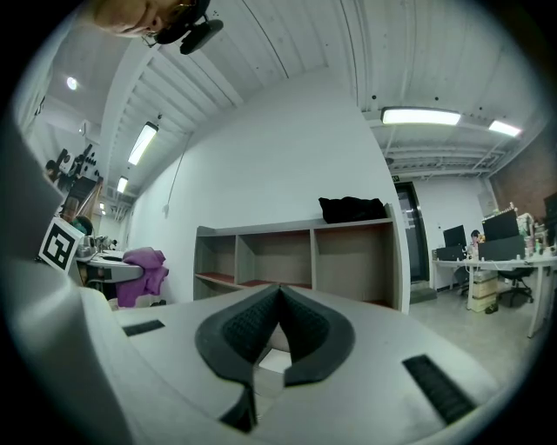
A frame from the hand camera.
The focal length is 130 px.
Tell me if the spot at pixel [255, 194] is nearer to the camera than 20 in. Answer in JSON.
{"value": false}
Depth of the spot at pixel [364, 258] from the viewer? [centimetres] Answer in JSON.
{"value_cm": 43.3}
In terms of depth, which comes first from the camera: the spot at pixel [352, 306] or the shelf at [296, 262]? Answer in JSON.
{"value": "spot at pixel [352, 306]"}
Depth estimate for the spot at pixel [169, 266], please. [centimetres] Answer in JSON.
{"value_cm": 97.3}
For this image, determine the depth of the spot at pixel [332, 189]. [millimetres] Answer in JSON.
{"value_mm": 549}
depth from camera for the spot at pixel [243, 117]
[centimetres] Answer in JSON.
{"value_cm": 100.7}
